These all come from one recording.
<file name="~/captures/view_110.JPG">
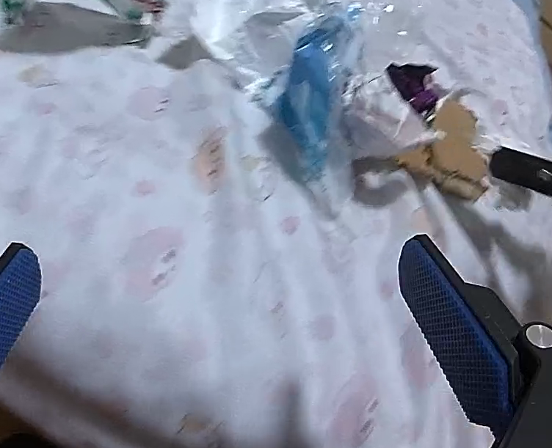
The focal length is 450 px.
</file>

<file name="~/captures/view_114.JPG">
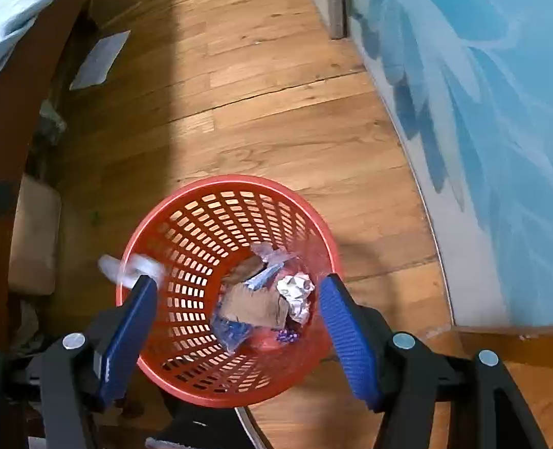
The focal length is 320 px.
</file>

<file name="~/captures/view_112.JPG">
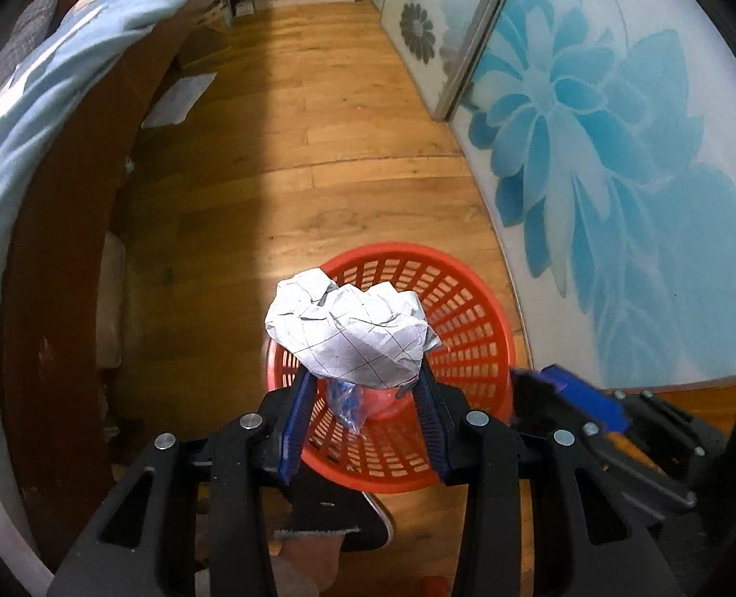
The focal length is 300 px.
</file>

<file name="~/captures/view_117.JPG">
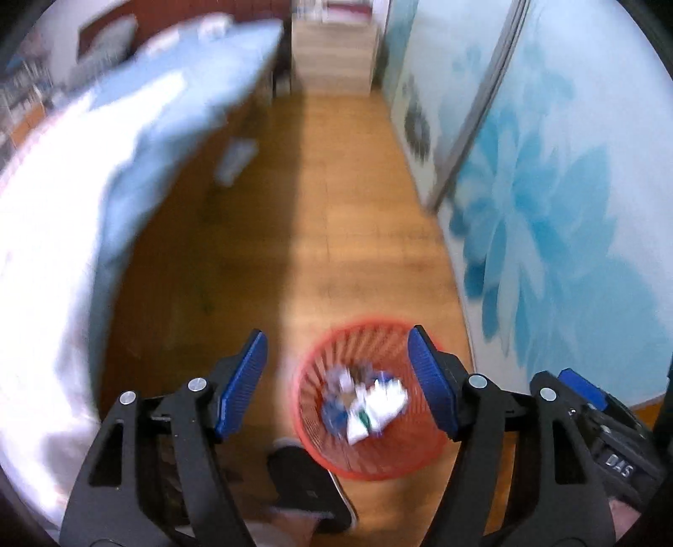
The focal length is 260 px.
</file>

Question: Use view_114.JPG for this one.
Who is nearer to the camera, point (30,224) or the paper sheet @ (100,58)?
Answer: point (30,224)

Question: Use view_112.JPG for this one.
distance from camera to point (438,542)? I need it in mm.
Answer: 444

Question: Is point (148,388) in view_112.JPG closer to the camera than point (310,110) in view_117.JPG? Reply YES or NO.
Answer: YES

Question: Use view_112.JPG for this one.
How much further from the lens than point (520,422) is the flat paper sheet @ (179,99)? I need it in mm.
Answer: 516

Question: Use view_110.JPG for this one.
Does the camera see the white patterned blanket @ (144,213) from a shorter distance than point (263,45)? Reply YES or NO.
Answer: YES

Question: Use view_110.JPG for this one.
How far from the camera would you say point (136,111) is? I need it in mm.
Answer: 247

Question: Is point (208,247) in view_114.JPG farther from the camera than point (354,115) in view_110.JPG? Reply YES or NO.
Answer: YES

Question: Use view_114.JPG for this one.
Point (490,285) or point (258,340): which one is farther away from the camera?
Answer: point (258,340)

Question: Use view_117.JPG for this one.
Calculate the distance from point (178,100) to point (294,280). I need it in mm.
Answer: 529

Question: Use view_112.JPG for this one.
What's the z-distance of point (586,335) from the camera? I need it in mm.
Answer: 390

